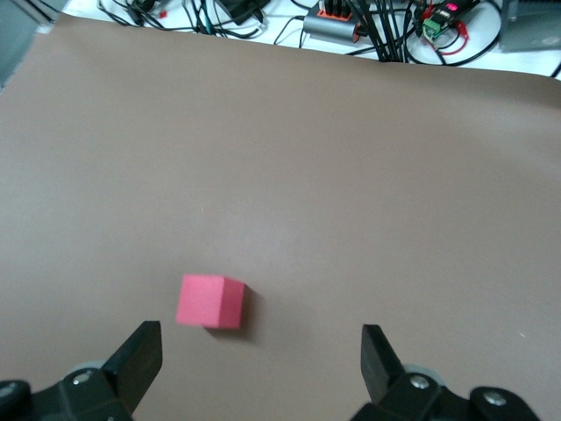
Question: What's the forward offset of the pink cube from the fingertips along the tool axis?
Options: 169 mm | 86 mm | 121 mm | 238 mm
Answer: 238 mm

Question: Sideways distance, fingertips to the pink cube?
Options: left by 76 mm | right by 76 mm
Answer: left by 76 mm

